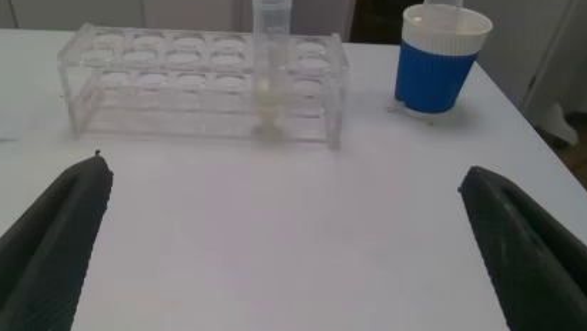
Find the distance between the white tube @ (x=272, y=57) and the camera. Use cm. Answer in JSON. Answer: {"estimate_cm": 38.7}
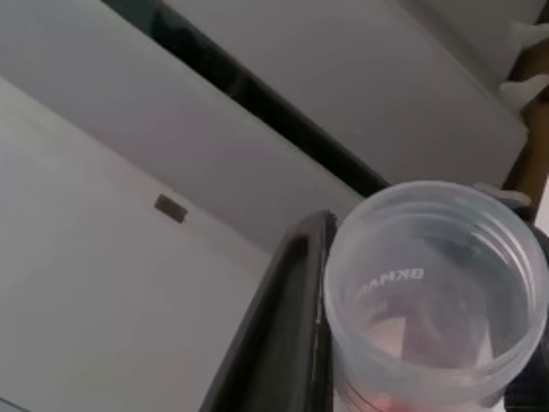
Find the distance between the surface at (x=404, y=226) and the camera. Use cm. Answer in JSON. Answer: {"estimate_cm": 9.8}
